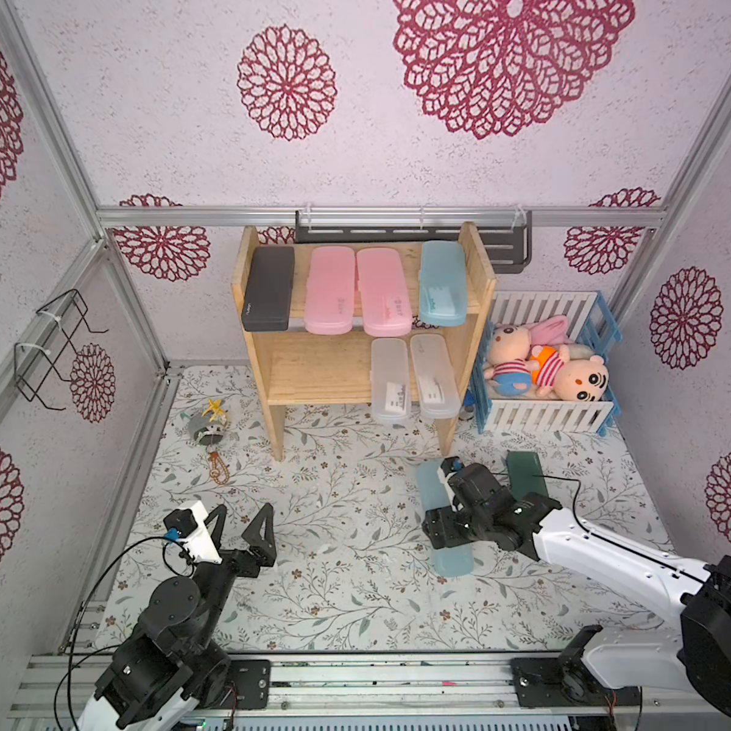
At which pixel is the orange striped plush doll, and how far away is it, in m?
(571, 371), 1.027 m
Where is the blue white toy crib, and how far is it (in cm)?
(591, 322), 116.7 cm
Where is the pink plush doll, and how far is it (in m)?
(512, 348), 1.064 m
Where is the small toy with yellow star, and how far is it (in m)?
(211, 427), 1.027 m
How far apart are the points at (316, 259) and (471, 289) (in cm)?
26.9
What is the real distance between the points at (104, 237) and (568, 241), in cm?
101.7
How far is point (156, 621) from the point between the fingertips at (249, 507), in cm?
22.8
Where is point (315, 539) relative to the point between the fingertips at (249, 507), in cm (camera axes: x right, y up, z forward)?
8.7, -11.0, 20.3
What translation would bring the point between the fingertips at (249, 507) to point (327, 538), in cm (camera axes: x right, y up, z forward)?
11.1, -10.9, 20.6
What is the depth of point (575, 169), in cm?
90.2
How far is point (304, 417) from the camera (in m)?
1.12
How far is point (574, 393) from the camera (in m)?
1.02
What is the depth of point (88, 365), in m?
0.96
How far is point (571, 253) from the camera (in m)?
1.05
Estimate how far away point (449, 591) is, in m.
0.85
